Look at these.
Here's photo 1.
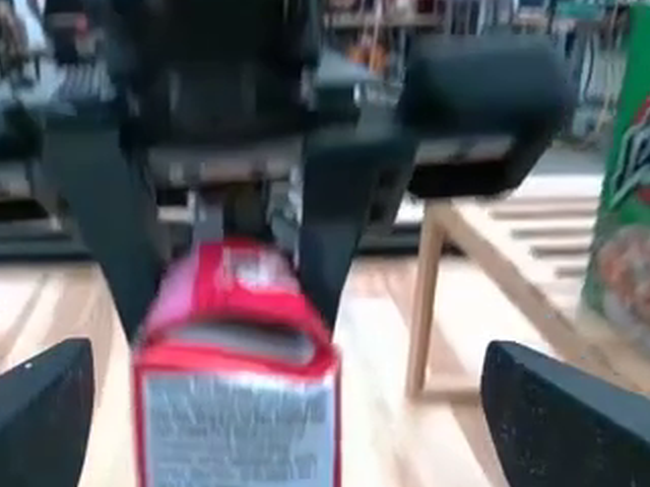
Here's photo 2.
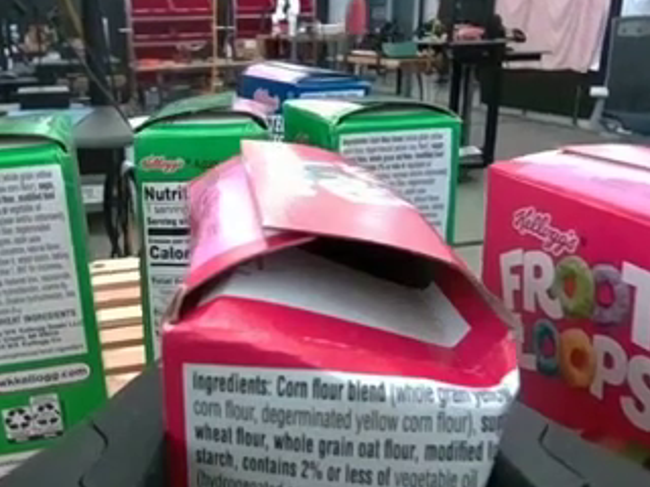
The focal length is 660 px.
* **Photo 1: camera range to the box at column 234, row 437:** 9.8cm
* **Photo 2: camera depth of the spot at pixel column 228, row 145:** 18.3cm
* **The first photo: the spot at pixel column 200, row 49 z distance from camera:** 16.6cm
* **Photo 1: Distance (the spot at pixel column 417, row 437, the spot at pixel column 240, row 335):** 40.6cm
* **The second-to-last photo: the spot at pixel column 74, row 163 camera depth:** 16.5cm
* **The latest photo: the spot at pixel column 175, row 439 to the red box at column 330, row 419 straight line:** 1.8cm
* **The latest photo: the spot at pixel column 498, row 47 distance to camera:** 390.2cm
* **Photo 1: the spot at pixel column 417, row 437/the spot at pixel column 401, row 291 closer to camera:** the spot at pixel column 417, row 437
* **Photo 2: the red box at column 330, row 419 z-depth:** 7.0cm
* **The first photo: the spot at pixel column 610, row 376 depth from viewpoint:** 25.4cm
